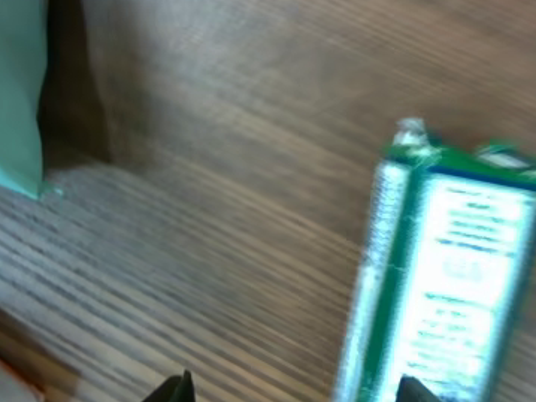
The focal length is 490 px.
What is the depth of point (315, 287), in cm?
14.5
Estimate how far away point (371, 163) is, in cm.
13.6
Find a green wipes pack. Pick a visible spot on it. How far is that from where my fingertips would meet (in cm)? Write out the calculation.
Where the fingertips would meet: pixel (292, 399), depth ≈ 9.5 cm
Green wipes pack: pixel (459, 202), depth ≈ 10.4 cm
Forward = object depth − fingertip depth = 10.4 − 9.5 = 0.9 cm
Right of the fingertips ≈ 3.6 cm
Down from the fingertips ≈ -3.9 cm
Distance = √(forward² + right² + down²) = √(0.9² + 3.6² + (-3.9)²) = 5.4 cm
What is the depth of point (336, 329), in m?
0.146
